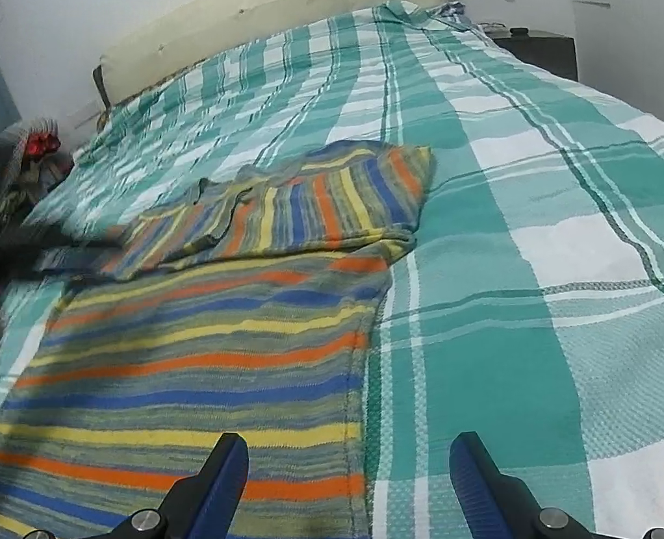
**Question:** Say which is nearer to the lens: the cream headboard at x=275, y=1 or the green plaid bedspread at x=568, y=293.
**Answer:** green plaid bedspread

**Question:** Say which is more distant from the camera: pixel x=604, y=49 or pixel x=336, y=506.
**Answer:** pixel x=604, y=49

**Question:** Let me know the depth of pixel x=445, y=395. (in cm) Number only.
**Answer:** 18.0

